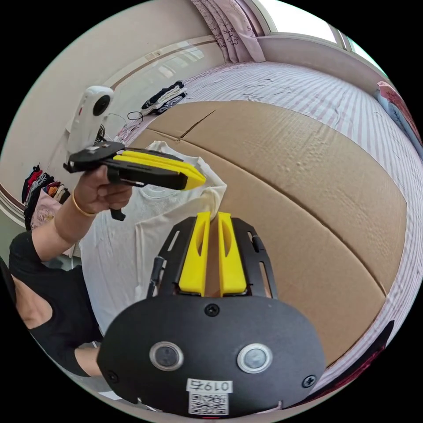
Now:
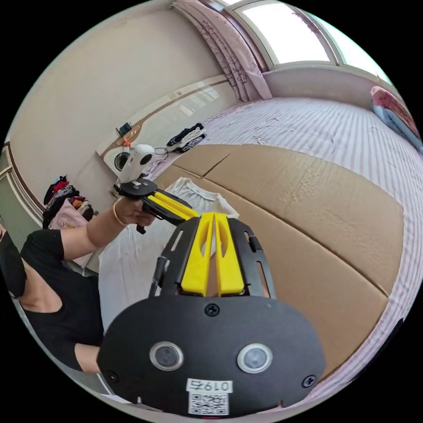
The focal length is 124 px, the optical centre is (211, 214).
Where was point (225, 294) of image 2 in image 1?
on the gripper
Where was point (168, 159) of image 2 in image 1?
[142, 123]
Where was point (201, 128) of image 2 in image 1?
[181, 86]
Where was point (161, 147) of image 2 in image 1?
[136, 111]
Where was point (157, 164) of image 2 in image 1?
[131, 130]
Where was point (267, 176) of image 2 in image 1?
[263, 137]
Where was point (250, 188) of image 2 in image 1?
[241, 151]
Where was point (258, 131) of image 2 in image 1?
[249, 89]
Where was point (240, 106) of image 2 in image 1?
[228, 66]
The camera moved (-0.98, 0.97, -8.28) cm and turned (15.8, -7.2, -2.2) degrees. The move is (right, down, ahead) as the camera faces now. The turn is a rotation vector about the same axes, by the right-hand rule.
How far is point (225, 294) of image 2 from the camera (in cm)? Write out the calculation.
Match in image 1: it moves with the camera, so can't triangulate
Depth ≈ 5.8 cm
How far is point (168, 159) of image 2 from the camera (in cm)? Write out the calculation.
Match in image 1: (142, 123)
Lens distortion: too large to triangulate
Depth ≈ 112.0 cm
